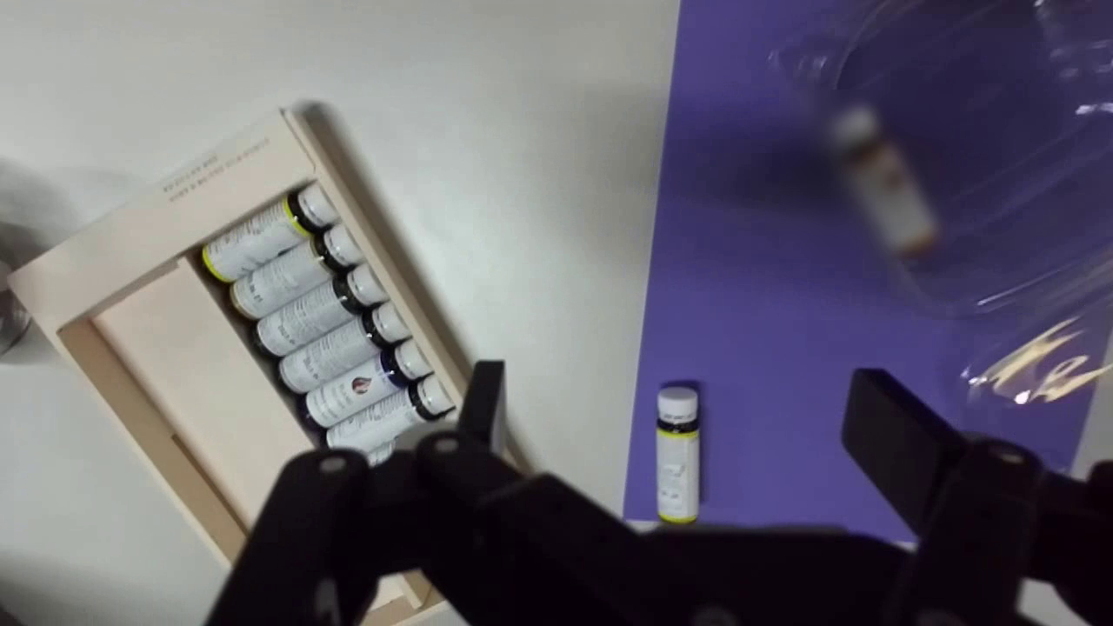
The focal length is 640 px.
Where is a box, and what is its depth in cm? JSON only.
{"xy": [125, 301], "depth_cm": 36.2}
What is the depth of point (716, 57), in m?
0.327
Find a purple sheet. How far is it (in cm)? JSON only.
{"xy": [778, 309], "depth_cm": 35.9}
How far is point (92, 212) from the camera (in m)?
0.352
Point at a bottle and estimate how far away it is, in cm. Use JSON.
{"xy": [299, 216], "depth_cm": 33.2}
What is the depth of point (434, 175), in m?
0.345
